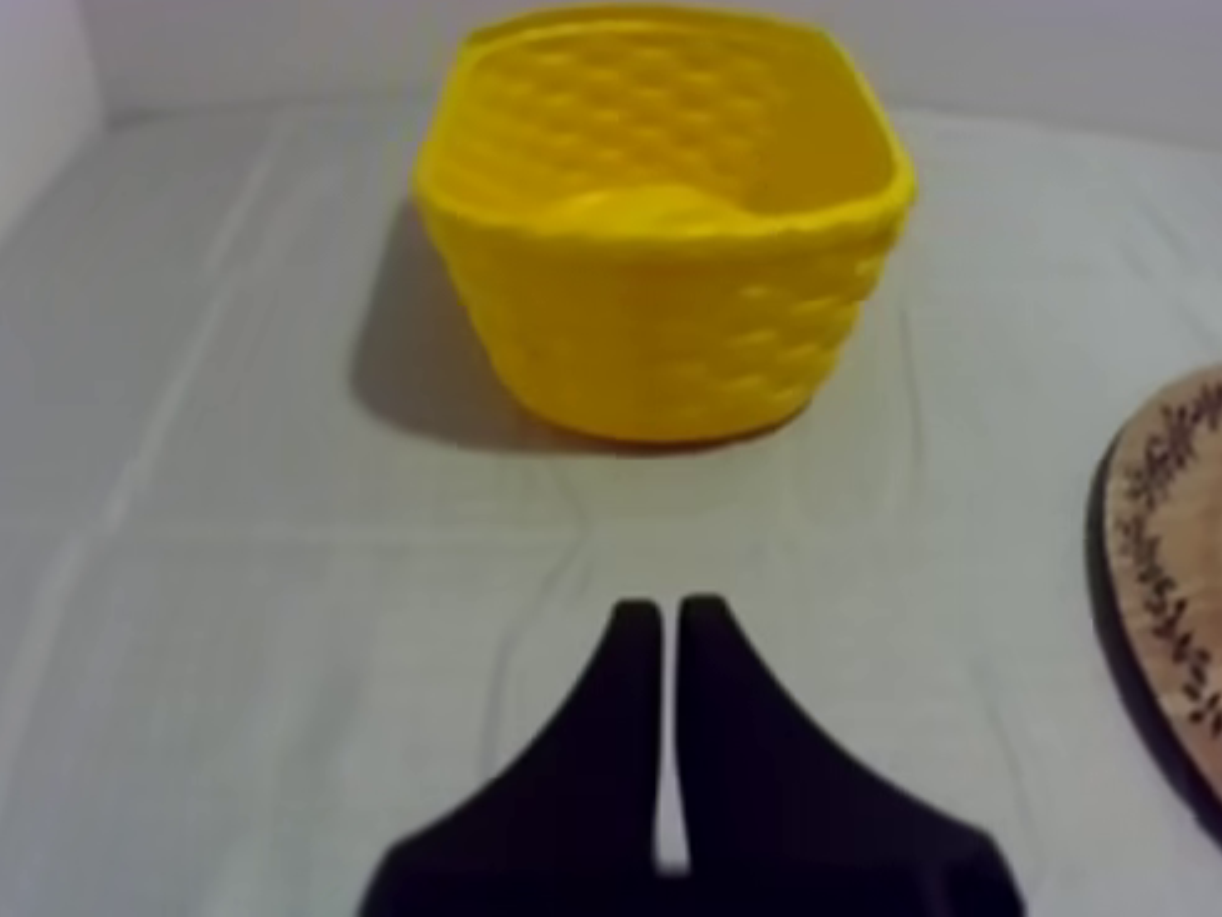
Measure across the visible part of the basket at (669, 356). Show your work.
Physical span ≈ 17.7 cm
Opposite edges: (423, 224), (902, 224)
Apparent span = 902 − 423 = 479 px
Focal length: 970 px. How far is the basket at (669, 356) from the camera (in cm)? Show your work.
Distance = focal length × physical span / apparent span = 970 × 17.7 / 479 = 35.8 cm
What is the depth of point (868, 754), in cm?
30.0
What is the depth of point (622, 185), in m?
0.525
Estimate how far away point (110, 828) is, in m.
0.260
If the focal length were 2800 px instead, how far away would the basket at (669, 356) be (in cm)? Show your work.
Distance = focal length × physical span / apparent span = 2800 × 17.7 / 479 = 103.5 cm
